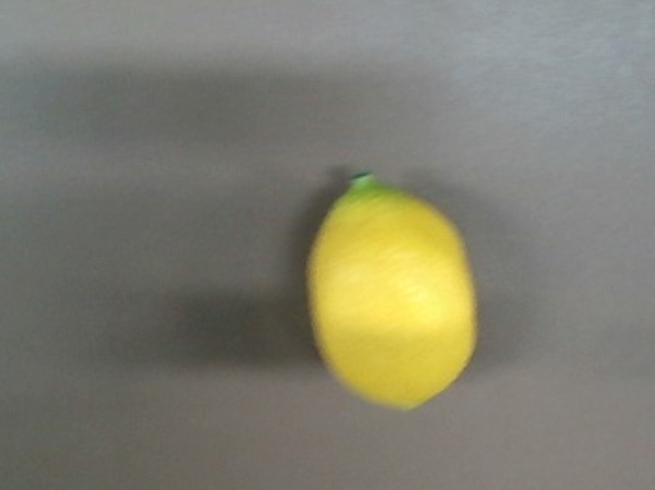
the lemon depth value (centimetres):
26
the lemon real width (centimetres):
7
